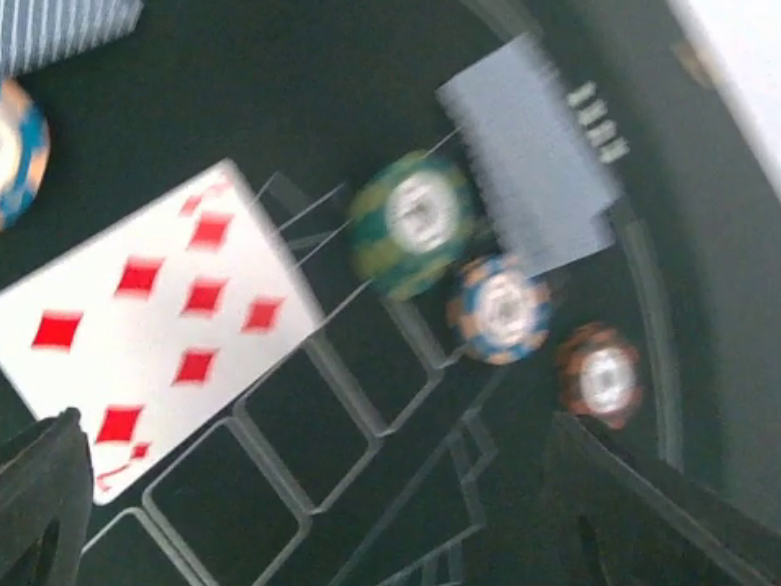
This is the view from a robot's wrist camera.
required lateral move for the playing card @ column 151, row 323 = left
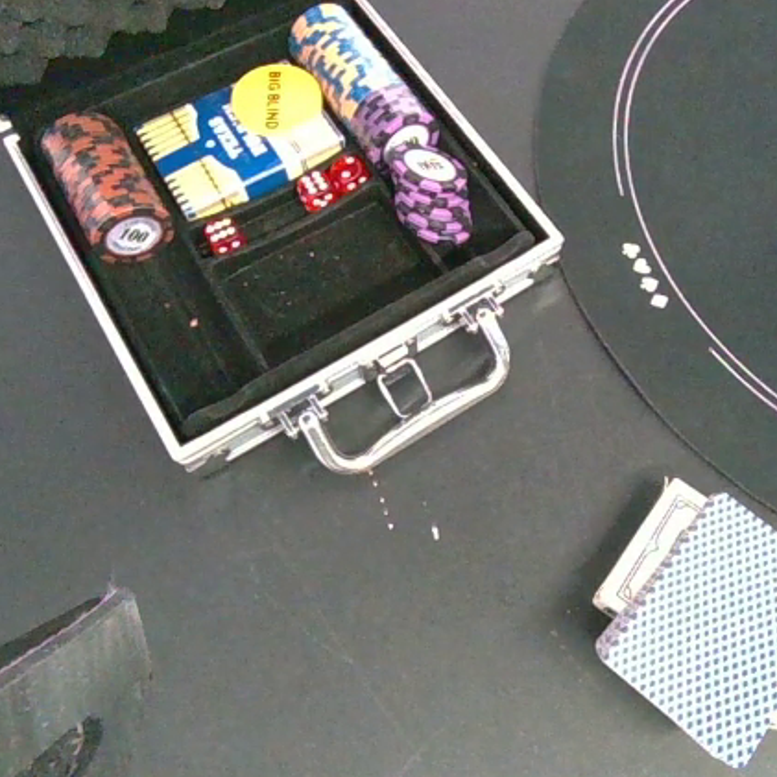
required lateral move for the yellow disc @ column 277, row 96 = left
